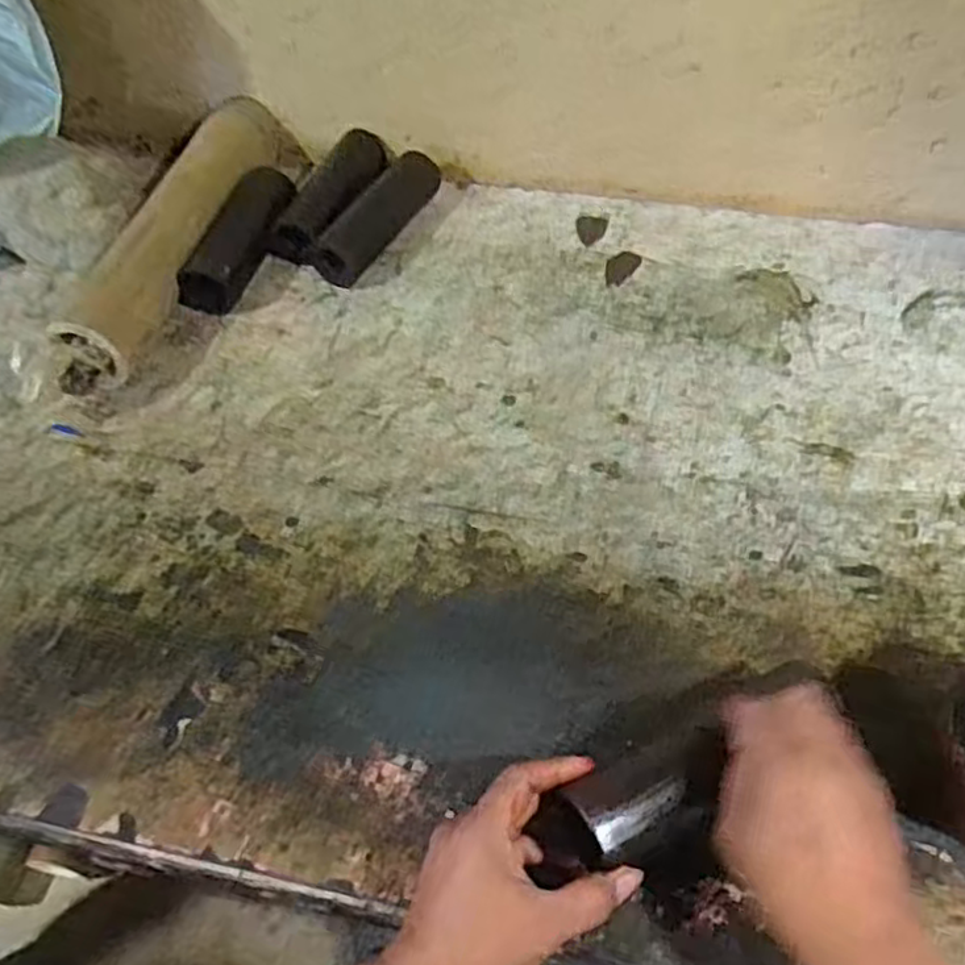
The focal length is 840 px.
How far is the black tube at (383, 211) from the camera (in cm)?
87.4
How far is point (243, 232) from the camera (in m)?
0.81
